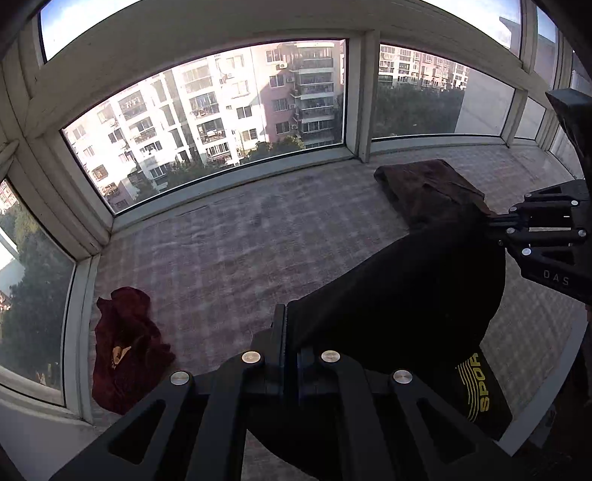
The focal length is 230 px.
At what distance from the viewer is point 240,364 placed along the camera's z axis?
0.225 ft

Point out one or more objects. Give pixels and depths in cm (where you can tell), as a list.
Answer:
- black garment (400, 296)
- crumpled red garment (125, 352): 24.3 cm

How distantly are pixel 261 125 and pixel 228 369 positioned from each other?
49.4cm

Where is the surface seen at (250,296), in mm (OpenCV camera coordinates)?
(-71, 87, 350)

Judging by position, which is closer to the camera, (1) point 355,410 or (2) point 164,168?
(1) point 355,410

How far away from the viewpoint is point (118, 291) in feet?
1.014

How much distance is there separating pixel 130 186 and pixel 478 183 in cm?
91.6

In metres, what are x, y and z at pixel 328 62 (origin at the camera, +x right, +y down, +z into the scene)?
(0.070, -0.377, 0.378)

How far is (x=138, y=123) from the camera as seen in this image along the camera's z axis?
34.0 cm

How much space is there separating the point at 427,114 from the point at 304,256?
0.594 meters

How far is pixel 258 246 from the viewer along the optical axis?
40.7 centimetres

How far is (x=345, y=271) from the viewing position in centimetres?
36.7

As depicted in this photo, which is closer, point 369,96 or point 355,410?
point 355,410

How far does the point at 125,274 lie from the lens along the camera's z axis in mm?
387

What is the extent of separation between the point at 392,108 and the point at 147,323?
0.732 m

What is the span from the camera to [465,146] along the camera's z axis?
0.634m

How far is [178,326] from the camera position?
32.1 cm

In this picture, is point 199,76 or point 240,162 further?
point 240,162
